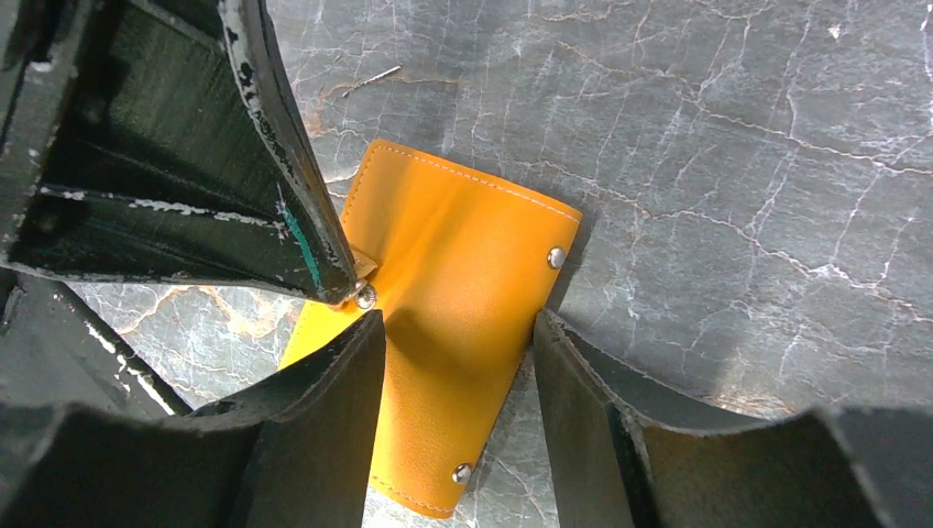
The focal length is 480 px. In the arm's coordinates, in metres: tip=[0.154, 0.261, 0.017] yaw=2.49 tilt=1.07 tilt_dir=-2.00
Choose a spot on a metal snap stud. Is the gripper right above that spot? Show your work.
Metal snap stud: at (464, 470)
Spot straight below the gripper: (459, 318)
Offset right in the image ≈ 0.000 m
Offset up in the image ≈ -0.046 m
Image right, in the arm's axes = (cos(yaw), sin(yaw)) = (cos(2.49), sin(2.49)) = (-0.795, 0.606)
Image up, in the arm's axes = (-sin(yaw), cos(yaw)) = (-0.606, -0.795)
Move = offset right · image right + offset up · image up = 0.000 · (-0.795, 0.606) + (-0.046) · (-0.606, -0.795) = (0.028, 0.037) m
New position = tip + move = (0.154, 0.261) + (0.028, 0.037) = (0.182, 0.298) m
Length of the move = √(0.028² + 0.037²) = 0.046 m
Lined up (within 0.02 m)? 0.046 ≥ 0.02, so no
